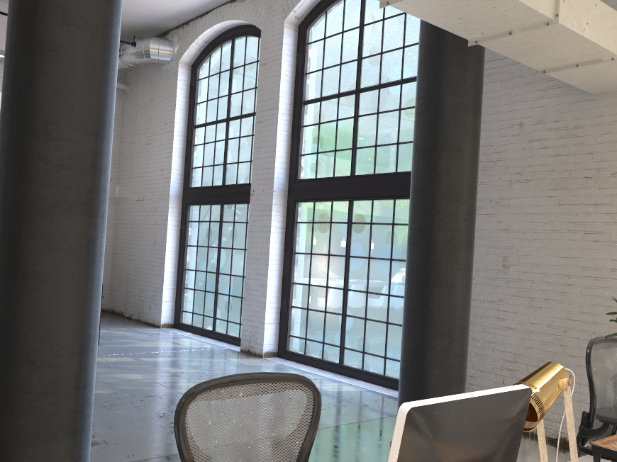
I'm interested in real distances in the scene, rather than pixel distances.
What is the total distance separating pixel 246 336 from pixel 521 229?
179 inches

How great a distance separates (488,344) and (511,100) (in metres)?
2.34

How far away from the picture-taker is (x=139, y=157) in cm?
1211

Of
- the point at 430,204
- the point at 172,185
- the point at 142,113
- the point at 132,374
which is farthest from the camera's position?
the point at 142,113

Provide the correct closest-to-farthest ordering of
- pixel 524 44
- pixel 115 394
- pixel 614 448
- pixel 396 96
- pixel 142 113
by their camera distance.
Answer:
pixel 614 448 → pixel 524 44 → pixel 115 394 → pixel 396 96 → pixel 142 113

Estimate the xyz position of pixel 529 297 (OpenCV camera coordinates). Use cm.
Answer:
(200, 61, 575)

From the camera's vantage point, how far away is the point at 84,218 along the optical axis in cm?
295

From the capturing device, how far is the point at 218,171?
10495mm

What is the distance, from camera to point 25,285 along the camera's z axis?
2.82 metres

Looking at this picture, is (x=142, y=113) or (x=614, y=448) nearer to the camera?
(x=614, y=448)

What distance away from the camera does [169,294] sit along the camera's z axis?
1110 cm

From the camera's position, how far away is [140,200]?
12.0 metres

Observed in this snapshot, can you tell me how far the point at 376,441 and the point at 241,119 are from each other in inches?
246

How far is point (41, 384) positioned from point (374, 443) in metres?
3.04

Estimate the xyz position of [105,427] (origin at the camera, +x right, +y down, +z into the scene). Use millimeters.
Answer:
(-1631, 1580, 5005)

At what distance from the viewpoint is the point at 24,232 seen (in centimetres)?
283

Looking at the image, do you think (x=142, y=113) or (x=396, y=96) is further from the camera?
(x=142, y=113)

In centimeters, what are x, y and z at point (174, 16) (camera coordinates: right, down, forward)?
(-231, -371, 1082)

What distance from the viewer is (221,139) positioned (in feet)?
34.4

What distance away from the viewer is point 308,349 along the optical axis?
8.47 m

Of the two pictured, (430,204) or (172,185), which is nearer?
(430,204)

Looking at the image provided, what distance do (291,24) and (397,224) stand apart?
3486 millimetres

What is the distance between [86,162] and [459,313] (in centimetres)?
308
